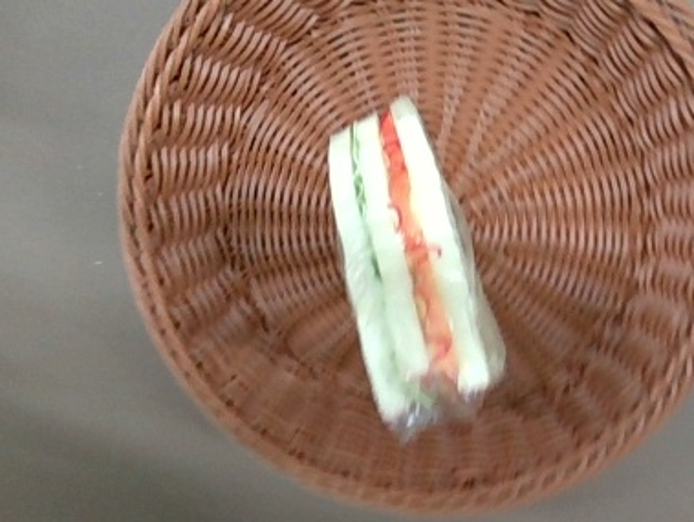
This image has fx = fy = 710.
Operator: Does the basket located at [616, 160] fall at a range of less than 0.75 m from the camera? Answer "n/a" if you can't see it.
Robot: Yes.
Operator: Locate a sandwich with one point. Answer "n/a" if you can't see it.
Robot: [414, 275]
